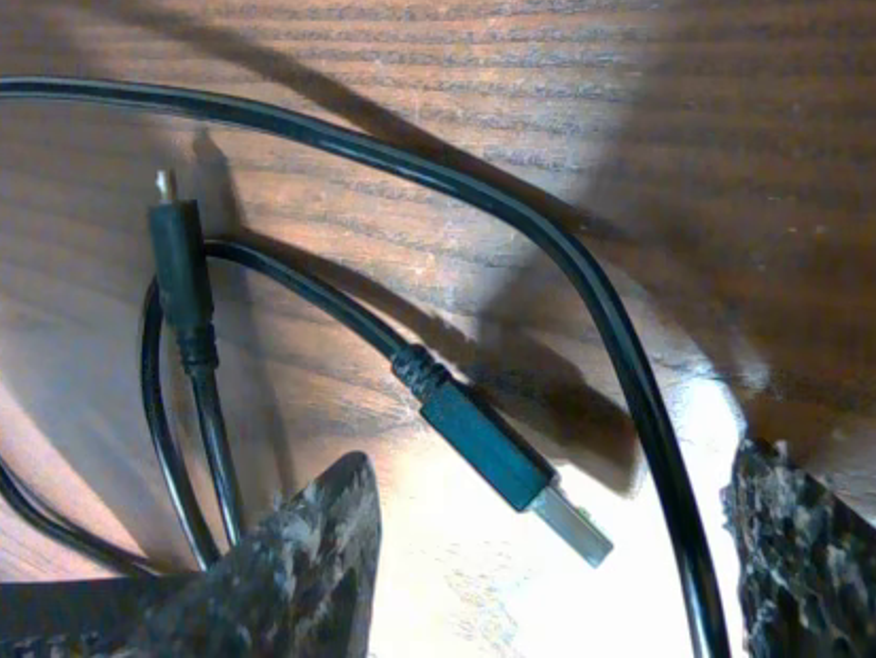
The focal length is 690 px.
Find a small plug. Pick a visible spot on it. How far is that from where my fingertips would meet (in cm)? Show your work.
Where the fingertips would meet: pixel (537, 526), depth ≈ 9.5 cm
Small plug: pixel (499, 455), depth ≈ 10.2 cm
Ahead = object depth - fingertip depth = 10.2 - 9.5 = 0.7 cm
Right of the fingertips ≈ -0.6 cm
Down from the fingertips ≈ -0.8 cm
Distance = √(ahead² + right² + down²) = √(0.7² + (-0.6)² + (-0.8)²) = 1.2 cm
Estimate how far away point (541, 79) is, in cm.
8.8
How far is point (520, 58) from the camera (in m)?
0.09
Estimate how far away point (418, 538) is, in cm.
13.0
